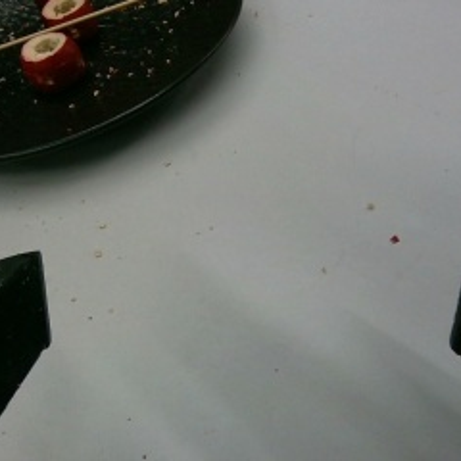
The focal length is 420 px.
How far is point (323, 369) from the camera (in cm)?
12.1
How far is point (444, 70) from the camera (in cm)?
18.4
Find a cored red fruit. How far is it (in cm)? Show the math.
Location: (54, 66)
Edges: (26, 74), (78, 48)
Size in pixels = sqrt((78 - 26)^2 + (74 - 48)^2) = 58 px
Actual size ≈ 2.8 cm
Depth = focal length * actual size / size in pixels = 420 * 2.8 / 58 = 20.3 cm
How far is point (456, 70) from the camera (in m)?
0.183
